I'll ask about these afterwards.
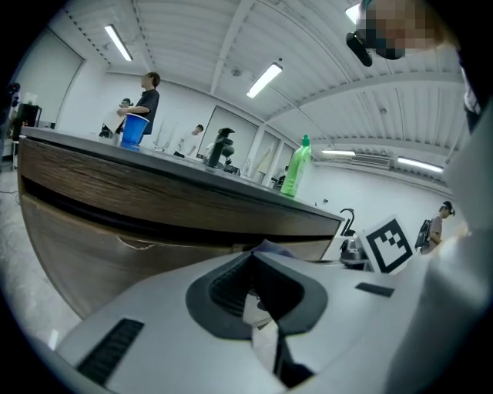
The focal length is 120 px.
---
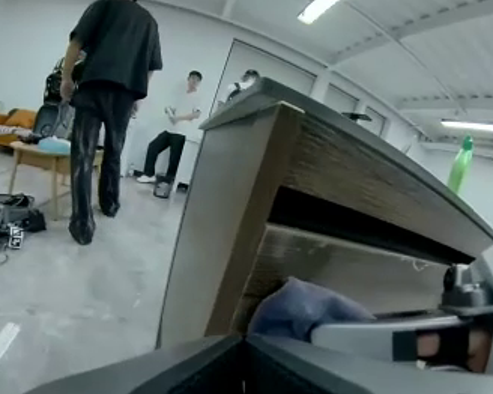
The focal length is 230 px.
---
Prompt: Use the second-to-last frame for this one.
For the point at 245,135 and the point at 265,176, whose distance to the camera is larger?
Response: The point at 265,176 is further away.

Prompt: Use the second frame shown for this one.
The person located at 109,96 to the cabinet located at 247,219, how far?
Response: Around 143 cm, point to point.

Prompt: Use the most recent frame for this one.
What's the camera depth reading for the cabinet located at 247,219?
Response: Approximately 16 cm.

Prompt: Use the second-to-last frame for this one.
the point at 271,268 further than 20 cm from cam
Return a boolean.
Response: False

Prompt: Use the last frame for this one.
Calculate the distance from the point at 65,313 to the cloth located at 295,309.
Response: Straight line: 93 cm.

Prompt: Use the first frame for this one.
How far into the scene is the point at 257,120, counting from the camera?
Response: It's 354 cm away.

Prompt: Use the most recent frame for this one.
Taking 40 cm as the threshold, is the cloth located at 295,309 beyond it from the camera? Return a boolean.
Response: False

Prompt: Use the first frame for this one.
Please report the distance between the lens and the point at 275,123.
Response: Somewhere near 348 cm.

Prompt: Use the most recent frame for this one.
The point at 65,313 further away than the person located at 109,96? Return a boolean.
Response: False

